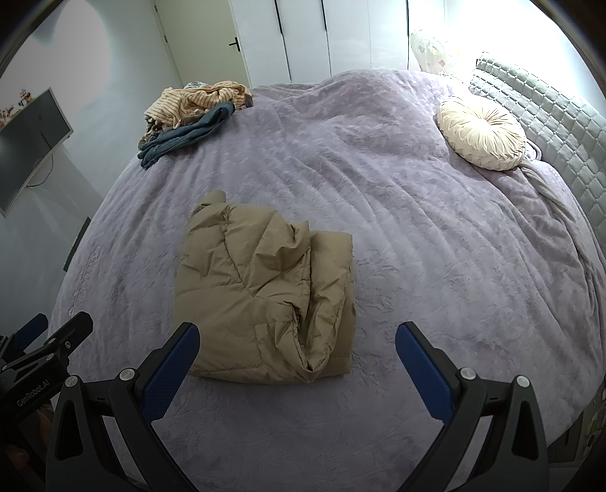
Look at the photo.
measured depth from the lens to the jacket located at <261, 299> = 29.8 cm.
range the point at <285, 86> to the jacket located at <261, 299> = 122.0 cm.
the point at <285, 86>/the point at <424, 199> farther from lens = The point at <285, 86>.
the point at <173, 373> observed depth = 7.8 cm.
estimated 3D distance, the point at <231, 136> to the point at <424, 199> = 68.2 cm.
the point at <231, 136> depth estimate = 74.7 cm.
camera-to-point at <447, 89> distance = 64.7 cm.
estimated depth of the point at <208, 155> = 71.2 cm.
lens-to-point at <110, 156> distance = 139.4 cm.
